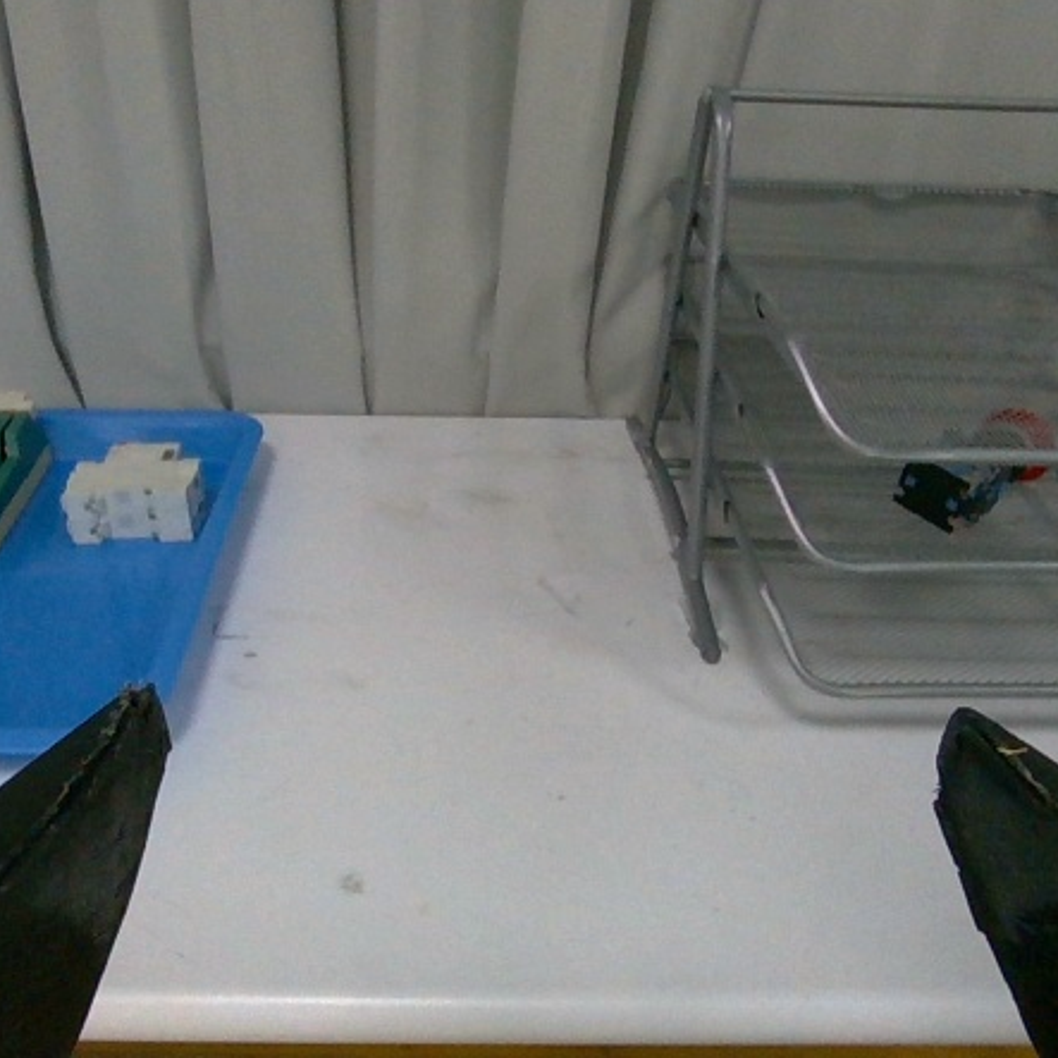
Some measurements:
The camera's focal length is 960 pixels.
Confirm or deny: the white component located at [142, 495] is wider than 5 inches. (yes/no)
No
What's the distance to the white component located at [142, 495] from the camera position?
567 millimetres
